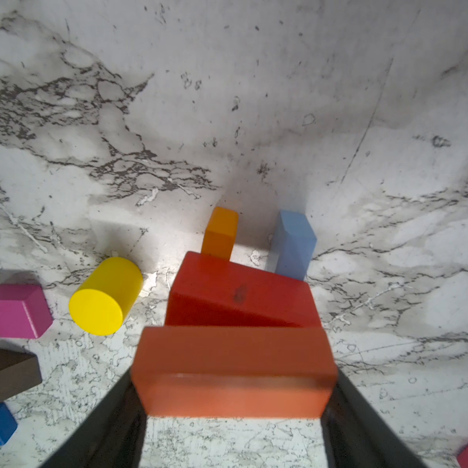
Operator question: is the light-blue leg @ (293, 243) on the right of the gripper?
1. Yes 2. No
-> 1. Yes
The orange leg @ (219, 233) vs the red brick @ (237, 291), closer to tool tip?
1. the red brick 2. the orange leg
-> 1. the red brick
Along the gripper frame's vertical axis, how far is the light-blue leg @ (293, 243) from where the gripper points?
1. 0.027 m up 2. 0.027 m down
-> 1. 0.027 m up
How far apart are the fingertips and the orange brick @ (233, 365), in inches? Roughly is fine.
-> 1 inch
